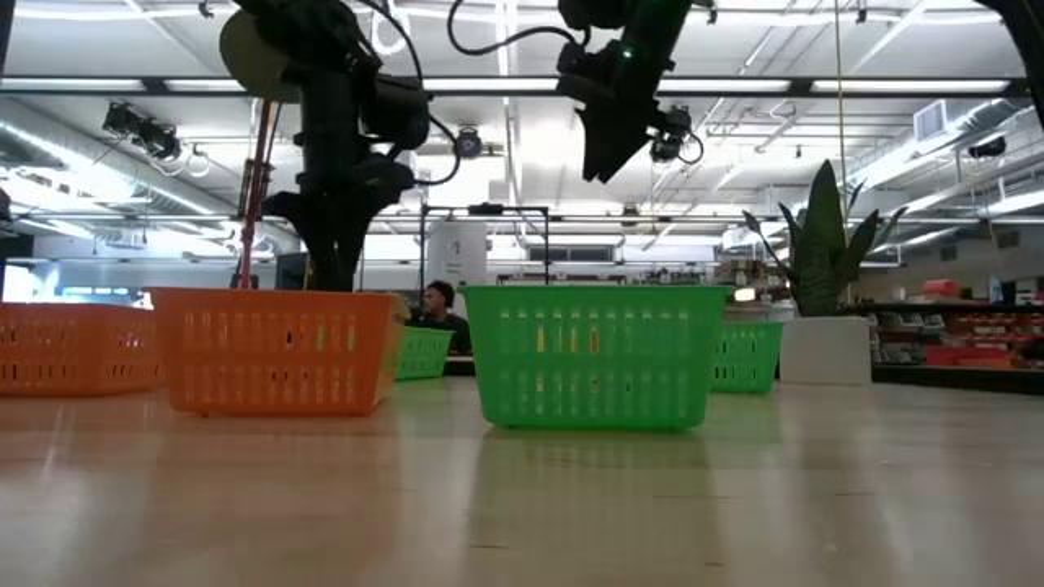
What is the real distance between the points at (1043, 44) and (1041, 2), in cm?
3.1
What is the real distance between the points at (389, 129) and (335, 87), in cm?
6.9
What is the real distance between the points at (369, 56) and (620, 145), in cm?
28.7
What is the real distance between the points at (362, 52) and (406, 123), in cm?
8.0
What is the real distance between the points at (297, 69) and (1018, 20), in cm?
63.1
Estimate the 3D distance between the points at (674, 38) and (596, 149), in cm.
13.2
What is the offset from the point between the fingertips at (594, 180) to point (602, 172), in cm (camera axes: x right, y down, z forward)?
1.1, -1.1, 0.7
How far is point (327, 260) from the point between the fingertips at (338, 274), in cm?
2.5
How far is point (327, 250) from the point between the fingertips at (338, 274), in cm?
3.4
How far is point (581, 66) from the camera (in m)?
0.570
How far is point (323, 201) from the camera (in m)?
0.557
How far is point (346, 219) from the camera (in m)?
0.520
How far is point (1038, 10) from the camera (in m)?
0.406
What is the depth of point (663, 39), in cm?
53.5
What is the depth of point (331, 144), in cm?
53.1
